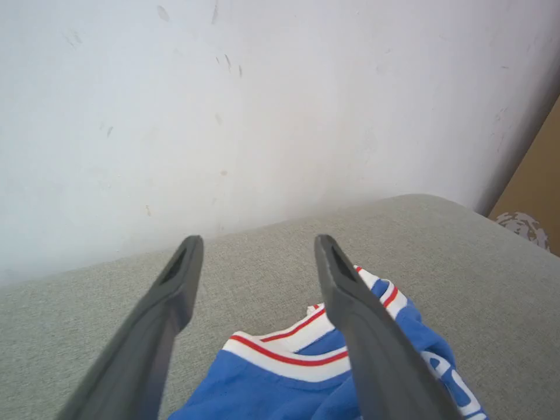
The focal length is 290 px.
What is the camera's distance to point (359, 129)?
53.9 centimetres

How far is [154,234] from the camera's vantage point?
46.4cm

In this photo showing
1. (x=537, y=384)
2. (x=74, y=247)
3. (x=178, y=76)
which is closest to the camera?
(x=537, y=384)

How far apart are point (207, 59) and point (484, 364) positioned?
1.445ft

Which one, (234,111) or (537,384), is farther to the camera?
(234,111)

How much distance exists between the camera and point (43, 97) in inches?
11.89

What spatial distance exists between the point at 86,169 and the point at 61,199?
0.178 feet

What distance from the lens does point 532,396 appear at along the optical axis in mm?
239

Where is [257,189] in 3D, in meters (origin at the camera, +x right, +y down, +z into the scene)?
(-0.041, -0.036, 0.510)

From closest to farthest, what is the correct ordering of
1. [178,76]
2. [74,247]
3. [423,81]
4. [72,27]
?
[72,27], [178,76], [74,247], [423,81]

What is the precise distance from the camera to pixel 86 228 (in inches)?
16.02

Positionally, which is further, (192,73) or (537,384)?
(192,73)

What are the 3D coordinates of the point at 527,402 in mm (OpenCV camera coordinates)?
(203, 159, 235)

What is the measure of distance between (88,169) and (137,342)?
0.385m

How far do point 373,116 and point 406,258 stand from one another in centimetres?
28.4

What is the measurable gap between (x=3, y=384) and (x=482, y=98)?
0.898m

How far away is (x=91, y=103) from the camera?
1.073 ft

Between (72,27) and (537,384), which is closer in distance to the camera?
(537,384)

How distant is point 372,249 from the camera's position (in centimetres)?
38.8

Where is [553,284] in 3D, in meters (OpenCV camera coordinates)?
(0.358, 0.098, 0.377)

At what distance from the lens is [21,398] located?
191 millimetres

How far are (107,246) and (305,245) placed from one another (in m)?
0.306

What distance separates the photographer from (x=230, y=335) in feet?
0.828
